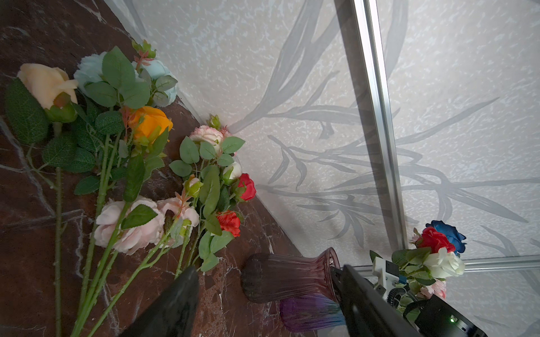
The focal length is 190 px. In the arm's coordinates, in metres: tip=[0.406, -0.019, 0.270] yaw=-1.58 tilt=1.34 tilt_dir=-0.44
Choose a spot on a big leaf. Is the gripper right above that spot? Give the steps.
Big leaf: pixel (135, 164)
Spot straight below the gripper: (45, 297)
Offset right in the picture ~ 0.002 m
Offset up in the picture ~ 0.140 m
Picture right, in the arm's axes = (cos(yaw), sin(yaw)) = (cos(-1.58), sin(-1.58)) = (-0.009, -1.000)
Picture up, in the arm's axes = (-sin(yaw), cos(yaw)) = (1.000, -0.009)
Move = offset right * picture right + offset up * picture up = 0.002 * (-0.009, -1.000) + 0.140 * (1.000, -0.009) = (0.140, -0.003) m
Goal = tip + move = (0.406, -0.019) + (0.140, -0.003) = (0.546, -0.022) m
Length of the move = sqrt(0.140**2 + (-0.003)**2) = 0.140 m
Lined up (within 0.02 m)? 0.140 >= 0.02, so no
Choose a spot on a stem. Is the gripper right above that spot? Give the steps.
Stem: pixel (57, 125)
Spot straight below the gripper: (45, 297)
Offset right in the picture ~ -0.076 m (measured parallel to the ground, though from here the point appears right of the landing spot)
Offset up in the picture ~ 0.153 m
Picture right, in the arm's axes = (cos(yaw), sin(yaw)) = (cos(-1.58), sin(-1.58)) = (-0.009, -1.000)
Picture up, in the arm's axes = (-sin(yaw), cos(yaw)) = (1.000, -0.009)
Move = offset right * picture right + offset up * picture up = -0.076 * (-0.009, -1.000) + 0.153 * (1.000, -0.009) = (0.154, 0.075) m
Goal = tip + move = (0.406, -0.019) + (0.154, 0.075) = (0.560, 0.056) m
Length of the move = sqrt(0.154**2 + 0.075**2) = 0.171 m
Lined up (within 0.02 m)? 0.171 >= 0.02, so no
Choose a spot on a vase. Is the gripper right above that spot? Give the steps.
Vase: pixel (278, 277)
Spot straight below the gripper: (45, 297)
Offset right in the picture ~ 0.331 m
Offset up in the picture ~ 0.044 m
Picture right, in the arm's axes = (cos(yaw), sin(yaw)) = (cos(-1.58), sin(-1.58)) = (-0.009, -1.000)
Picture up, in the arm's axes = (-sin(yaw), cos(yaw)) = (1.000, -0.009)
Move = offset right * picture right + offset up * picture up = 0.331 * (-0.009, -1.000) + 0.044 * (1.000, -0.009) = (0.041, -0.331) m
Goal = tip + move = (0.406, -0.019) + (0.041, -0.331) = (0.447, -0.350) m
Length of the move = sqrt(0.041**2 + (-0.331)**2) = 0.334 m
Lined up (within 0.02 m)? 0.334 >= 0.02, so no
